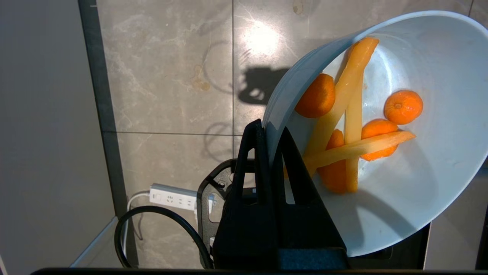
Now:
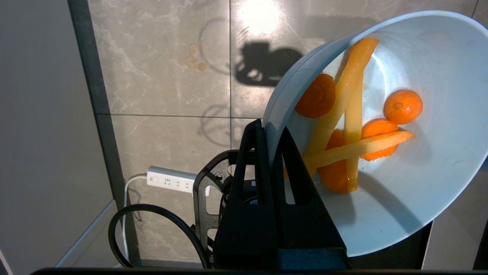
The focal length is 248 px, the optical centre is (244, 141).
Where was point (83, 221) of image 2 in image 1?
[85, 237]
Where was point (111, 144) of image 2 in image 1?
[115, 162]
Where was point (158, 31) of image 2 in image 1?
[164, 53]
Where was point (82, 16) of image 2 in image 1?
[94, 40]
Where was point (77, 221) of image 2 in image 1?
[79, 237]
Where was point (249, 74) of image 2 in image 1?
[251, 93]
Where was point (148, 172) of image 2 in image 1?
[151, 189]
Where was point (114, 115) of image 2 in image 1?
[119, 132]
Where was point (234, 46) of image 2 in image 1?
[237, 67]
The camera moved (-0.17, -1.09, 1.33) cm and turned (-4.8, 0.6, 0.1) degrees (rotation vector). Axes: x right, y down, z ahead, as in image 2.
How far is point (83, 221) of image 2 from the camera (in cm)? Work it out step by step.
Match in image 1: (85, 237)
Lens distortion: small
Corrected for the turn = (85, 237) rotated by (4.8, -0.6, -0.1) degrees = (86, 215)
Shift in y = 215 − 221 = -6 px, too small to triangulate
Estimated depth ≈ 62.9 cm
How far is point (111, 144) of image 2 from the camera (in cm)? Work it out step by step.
Match in image 1: (115, 162)
Lens distortion: small
Corrected for the turn = (115, 162) rotated by (4.8, -0.6, -0.1) degrees = (112, 141)
Shift in y = 141 − 144 = -3 px, too small to triangulate
Estimated depth ≈ 80.3 cm
